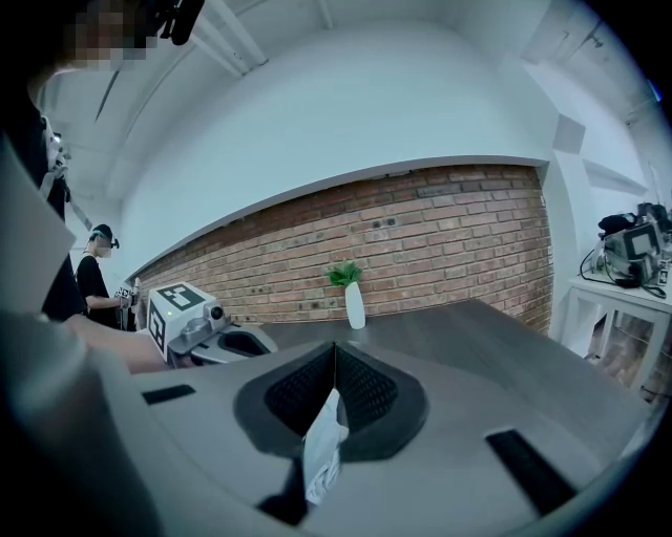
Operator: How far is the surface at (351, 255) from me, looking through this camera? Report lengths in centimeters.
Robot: 77.6
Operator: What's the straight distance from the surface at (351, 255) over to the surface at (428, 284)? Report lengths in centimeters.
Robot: 40.9
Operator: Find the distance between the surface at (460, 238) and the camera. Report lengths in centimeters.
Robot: 65.0
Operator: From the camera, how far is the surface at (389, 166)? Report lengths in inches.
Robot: 23.4
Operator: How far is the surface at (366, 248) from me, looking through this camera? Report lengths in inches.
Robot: 29.8
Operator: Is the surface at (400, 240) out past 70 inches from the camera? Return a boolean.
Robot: False
